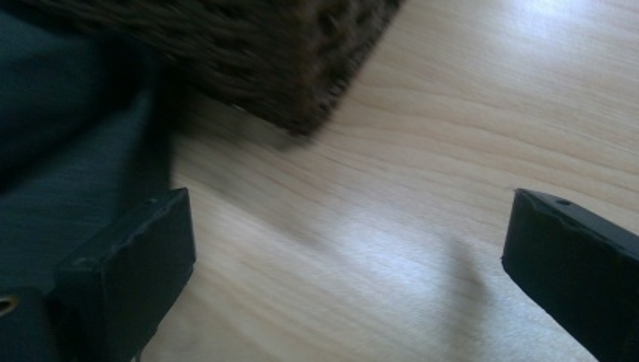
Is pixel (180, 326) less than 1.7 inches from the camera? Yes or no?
no
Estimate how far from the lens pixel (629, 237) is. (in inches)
2.4 inches
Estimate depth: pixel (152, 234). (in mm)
68 millimeters
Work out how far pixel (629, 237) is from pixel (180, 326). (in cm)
12.0 centimeters
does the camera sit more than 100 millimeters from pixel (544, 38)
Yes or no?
yes
